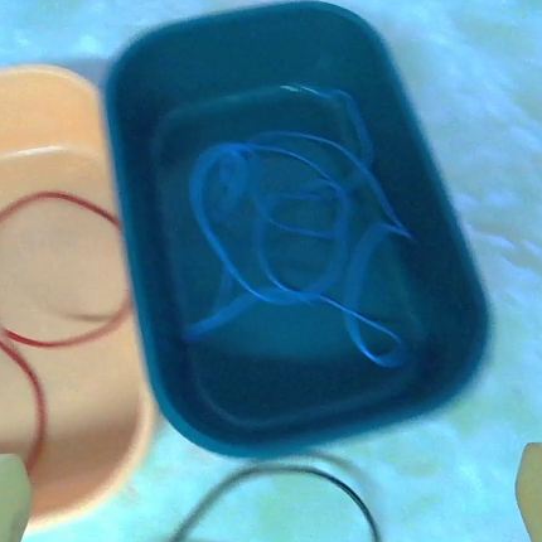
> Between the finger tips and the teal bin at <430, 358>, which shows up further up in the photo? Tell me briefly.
The teal bin at <430, 358> is further up in the photo.
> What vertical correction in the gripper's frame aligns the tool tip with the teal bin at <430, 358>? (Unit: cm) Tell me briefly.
It's 7.9 centimeters down.
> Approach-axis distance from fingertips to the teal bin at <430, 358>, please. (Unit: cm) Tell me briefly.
About 15.9 centimeters, forward only.
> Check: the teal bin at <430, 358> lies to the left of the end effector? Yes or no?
No.
